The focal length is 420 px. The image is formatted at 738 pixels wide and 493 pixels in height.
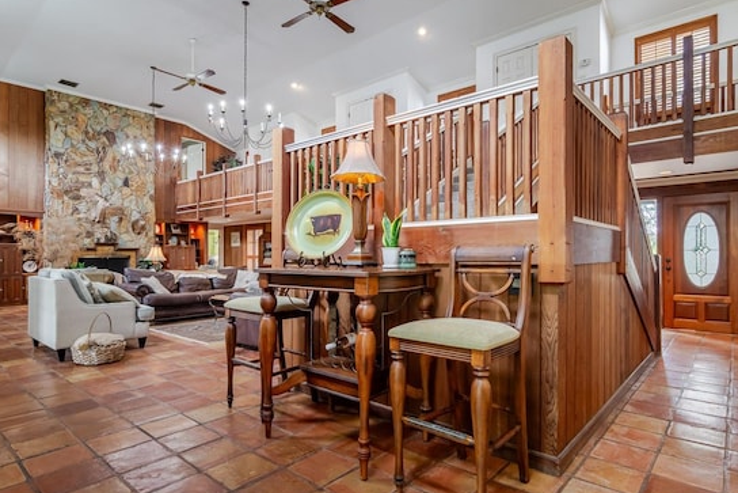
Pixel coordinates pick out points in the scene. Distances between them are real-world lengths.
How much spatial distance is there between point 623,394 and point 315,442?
2.35 m

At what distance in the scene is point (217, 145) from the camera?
13.3 meters

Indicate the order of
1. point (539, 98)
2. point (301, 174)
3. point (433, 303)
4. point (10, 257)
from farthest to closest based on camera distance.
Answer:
1. point (10, 257)
2. point (301, 174)
3. point (433, 303)
4. point (539, 98)

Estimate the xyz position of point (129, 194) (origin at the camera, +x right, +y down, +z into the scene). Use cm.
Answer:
(-632, -137, 1128)

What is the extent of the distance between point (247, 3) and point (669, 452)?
7729mm

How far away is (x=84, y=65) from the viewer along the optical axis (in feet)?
30.0

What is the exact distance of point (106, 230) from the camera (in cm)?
1083

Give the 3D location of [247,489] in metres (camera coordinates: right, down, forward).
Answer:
(-0.55, 1.09, 1.94)

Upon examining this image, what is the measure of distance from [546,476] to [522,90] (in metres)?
1.96

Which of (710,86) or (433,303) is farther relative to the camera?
(710,86)

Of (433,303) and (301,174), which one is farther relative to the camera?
(301,174)

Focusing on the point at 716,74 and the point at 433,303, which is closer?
the point at 433,303

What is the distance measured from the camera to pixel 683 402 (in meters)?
3.09

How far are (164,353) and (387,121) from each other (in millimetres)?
3690

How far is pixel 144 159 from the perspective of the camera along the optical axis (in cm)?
1158

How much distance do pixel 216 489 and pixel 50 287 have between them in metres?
3.83

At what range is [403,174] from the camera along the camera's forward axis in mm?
2766

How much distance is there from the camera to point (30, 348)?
5.03m

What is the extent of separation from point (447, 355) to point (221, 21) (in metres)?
7.74

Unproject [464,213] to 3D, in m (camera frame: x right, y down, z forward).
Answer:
(0.56, -0.19, 2.43)

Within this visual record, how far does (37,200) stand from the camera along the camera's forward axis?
986cm

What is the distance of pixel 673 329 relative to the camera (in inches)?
246

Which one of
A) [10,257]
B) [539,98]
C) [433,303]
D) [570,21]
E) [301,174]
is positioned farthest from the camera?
[10,257]
